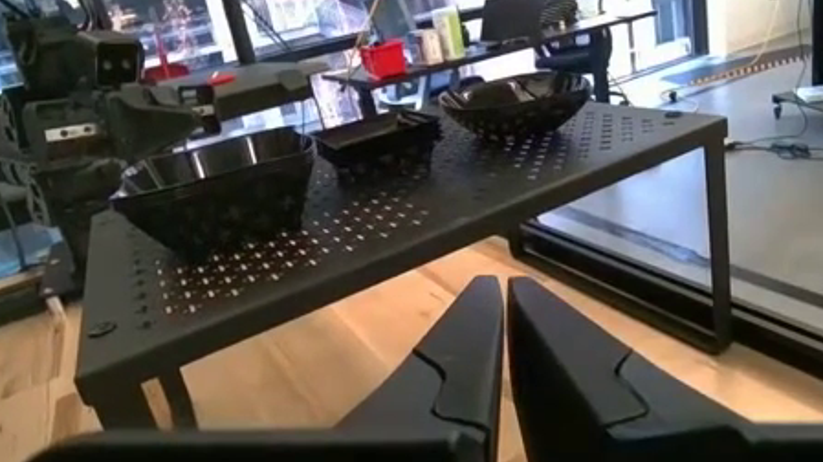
(1) distance from camera to the glossy black dish at column 211, row 197 in cm?
Solution: 25.6
(2) Can I get the width of the glossy black dish at column 211, row 197 in cm?
Solution: 7.8
